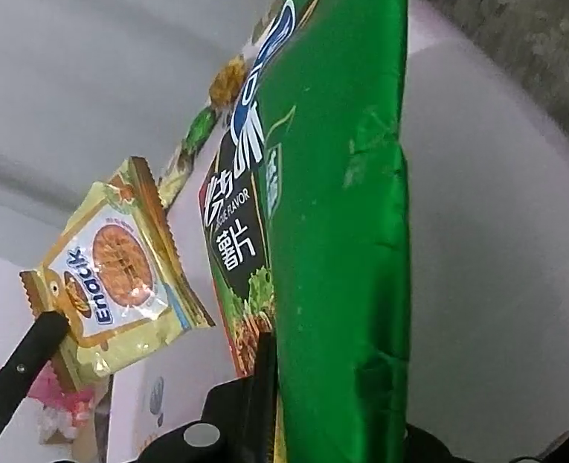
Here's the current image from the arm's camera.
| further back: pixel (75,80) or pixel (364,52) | pixel (75,80) |
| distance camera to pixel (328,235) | 8.0 centimeters |
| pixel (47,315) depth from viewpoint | 22.5 centimeters |
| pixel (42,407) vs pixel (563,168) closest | pixel (563,168) |
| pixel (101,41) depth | 105.8 centimeters |
